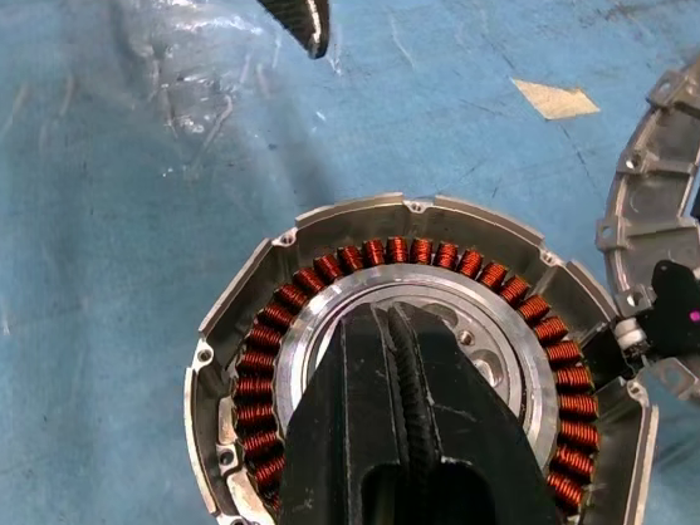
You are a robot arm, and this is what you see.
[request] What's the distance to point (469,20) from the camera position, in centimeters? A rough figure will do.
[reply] About 23 centimeters.
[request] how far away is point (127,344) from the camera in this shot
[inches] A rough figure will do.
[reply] About 5 inches.
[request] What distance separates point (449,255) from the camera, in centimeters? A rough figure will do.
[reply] About 11 centimeters.
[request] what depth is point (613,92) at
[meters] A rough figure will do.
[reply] About 0.21 meters.
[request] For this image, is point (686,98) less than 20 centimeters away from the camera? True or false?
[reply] True.
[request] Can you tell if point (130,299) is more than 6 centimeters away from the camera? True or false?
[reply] True.
